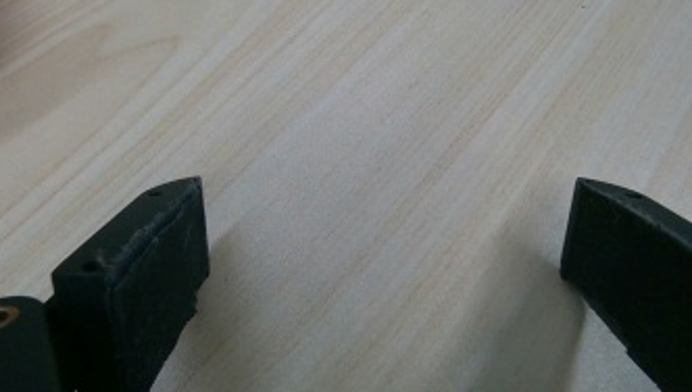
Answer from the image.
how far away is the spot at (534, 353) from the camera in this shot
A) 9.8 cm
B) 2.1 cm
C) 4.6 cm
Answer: A
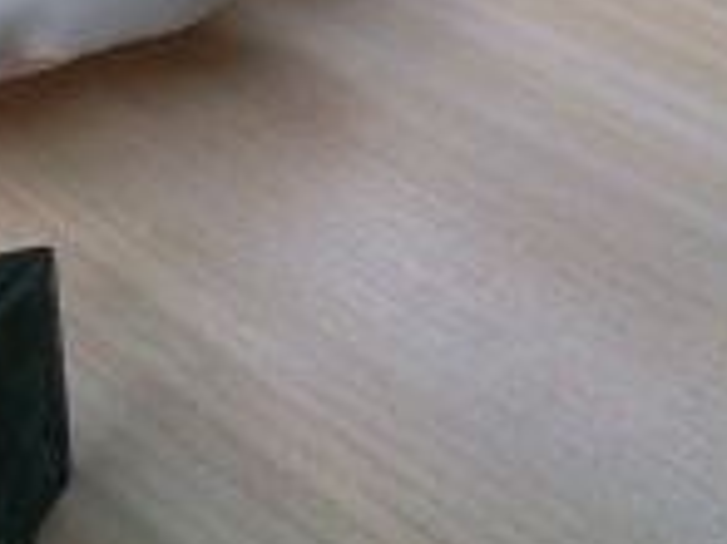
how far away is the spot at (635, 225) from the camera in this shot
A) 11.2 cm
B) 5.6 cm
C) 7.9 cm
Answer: A
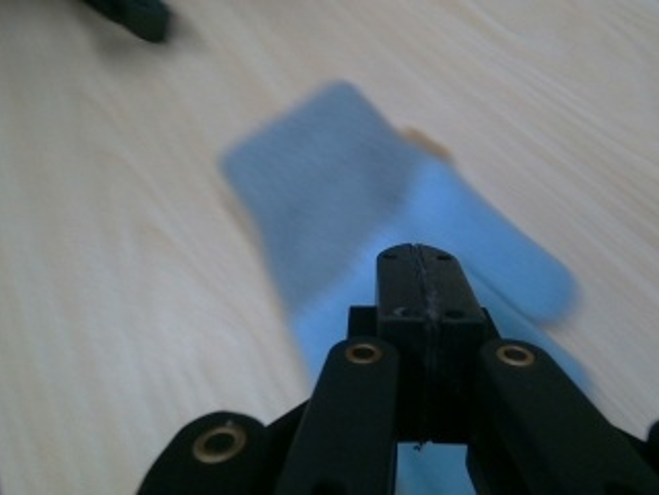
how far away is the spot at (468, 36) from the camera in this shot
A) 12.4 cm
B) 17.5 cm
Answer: B
